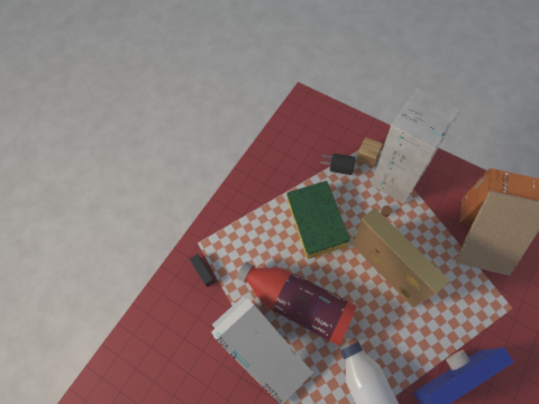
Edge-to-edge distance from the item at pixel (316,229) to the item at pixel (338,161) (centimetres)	3.0
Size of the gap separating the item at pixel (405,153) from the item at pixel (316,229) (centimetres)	7.7
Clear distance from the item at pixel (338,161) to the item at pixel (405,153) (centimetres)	3.6
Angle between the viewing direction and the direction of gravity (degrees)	24
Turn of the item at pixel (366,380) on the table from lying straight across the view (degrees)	67
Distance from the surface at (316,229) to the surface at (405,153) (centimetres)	18.3
